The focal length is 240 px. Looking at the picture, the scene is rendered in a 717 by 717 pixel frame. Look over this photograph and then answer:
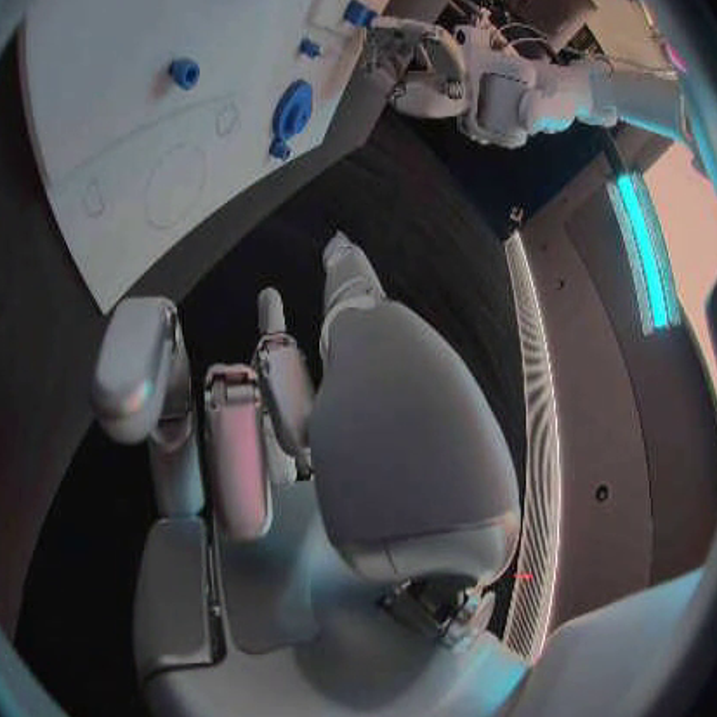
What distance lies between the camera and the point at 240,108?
134 millimetres

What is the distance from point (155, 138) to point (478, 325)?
62.09 inches

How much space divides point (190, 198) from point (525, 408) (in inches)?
72.90

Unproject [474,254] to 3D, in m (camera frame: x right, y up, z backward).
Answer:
(0.967, 0.665, -1.733)

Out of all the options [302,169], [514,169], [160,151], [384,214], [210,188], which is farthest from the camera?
[514,169]

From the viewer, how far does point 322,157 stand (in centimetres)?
41.0

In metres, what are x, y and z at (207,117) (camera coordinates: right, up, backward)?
(-0.106, 0.141, -0.110)

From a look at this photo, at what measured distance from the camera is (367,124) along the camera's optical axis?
1.701 feet

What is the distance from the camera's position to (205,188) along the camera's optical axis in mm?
161

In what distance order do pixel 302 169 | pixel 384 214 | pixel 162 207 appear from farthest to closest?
pixel 384 214 → pixel 302 169 → pixel 162 207

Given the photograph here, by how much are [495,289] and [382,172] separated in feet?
3.812

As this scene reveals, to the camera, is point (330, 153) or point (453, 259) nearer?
point (330, 153)

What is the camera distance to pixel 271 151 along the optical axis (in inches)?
8.59

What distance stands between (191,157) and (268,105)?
0.303 ft

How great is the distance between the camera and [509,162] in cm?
201.3

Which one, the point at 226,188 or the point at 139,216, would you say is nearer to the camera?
the point at 139,216

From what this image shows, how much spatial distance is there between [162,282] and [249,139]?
0.150 m

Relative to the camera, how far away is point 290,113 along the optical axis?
187 millimetres

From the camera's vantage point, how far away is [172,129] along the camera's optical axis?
90 mm

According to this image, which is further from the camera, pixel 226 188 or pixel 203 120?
pixel 226 188

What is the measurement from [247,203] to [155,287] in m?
0.158

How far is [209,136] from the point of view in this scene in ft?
0.410

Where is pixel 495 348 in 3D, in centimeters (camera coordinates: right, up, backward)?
(91.6, 4.5, -143.0)
